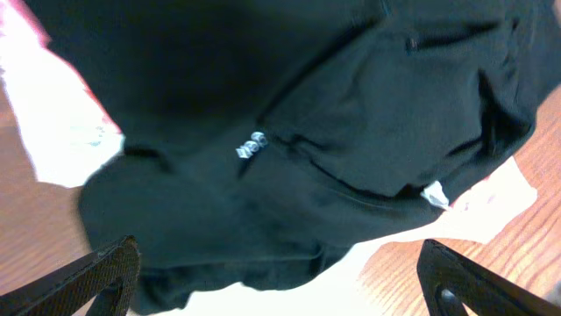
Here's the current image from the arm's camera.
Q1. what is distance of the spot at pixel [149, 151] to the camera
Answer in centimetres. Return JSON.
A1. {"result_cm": 21.7}

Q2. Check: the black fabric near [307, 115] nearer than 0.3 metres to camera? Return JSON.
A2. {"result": true}

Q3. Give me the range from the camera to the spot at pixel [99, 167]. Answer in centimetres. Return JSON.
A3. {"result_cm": 21.9}

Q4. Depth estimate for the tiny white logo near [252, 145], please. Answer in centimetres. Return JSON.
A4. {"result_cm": 21.9}

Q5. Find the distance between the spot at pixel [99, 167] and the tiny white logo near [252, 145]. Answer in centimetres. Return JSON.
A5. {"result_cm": 12.0}

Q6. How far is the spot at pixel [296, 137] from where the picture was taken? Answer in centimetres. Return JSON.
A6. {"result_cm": 21.6}

